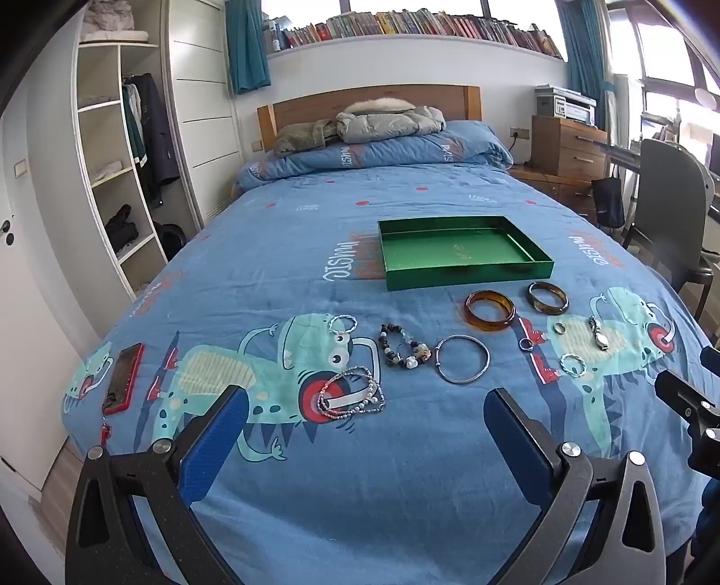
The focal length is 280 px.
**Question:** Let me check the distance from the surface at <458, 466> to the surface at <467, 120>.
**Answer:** about 187.7 cm

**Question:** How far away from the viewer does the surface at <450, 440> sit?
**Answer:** about 24.4 cm

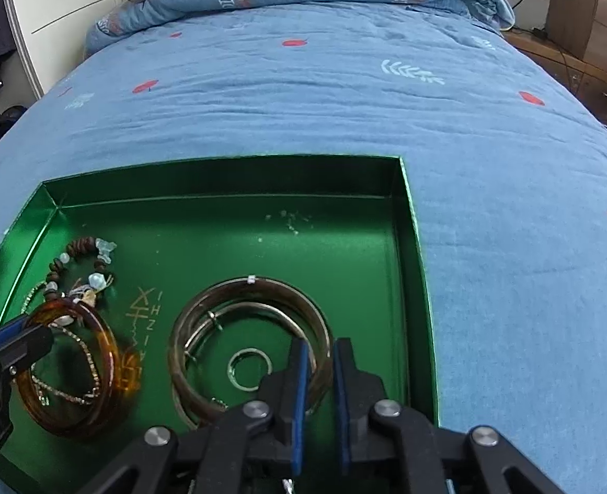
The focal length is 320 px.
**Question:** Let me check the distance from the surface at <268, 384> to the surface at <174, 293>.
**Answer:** about 10.2 cm

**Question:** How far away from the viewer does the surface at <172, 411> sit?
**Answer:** about 12.9 cm

